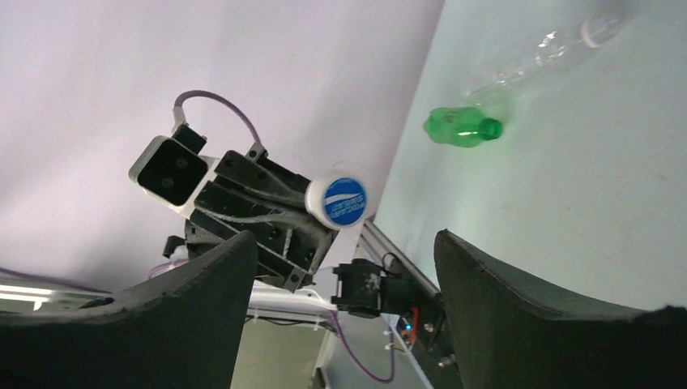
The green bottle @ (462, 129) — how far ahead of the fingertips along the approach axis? 12.5 inches.
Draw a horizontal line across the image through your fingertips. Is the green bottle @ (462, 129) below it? No.
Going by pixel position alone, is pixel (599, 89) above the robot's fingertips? Yes.
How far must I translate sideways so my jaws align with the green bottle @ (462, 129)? Right 6.8 inches.
